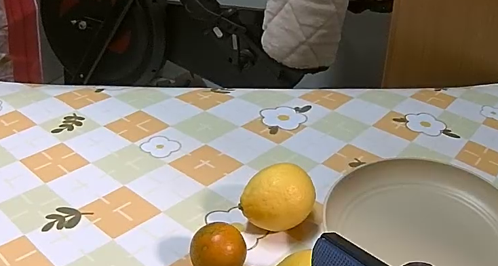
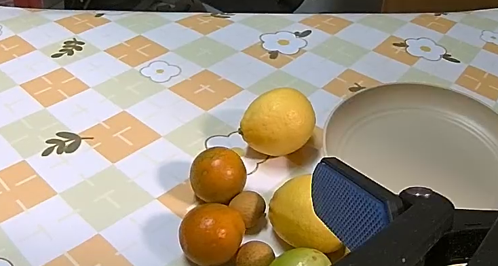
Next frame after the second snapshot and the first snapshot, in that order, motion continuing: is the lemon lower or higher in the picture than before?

lower

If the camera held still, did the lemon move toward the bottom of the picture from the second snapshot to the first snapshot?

yes

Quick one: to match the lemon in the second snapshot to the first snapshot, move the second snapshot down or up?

down

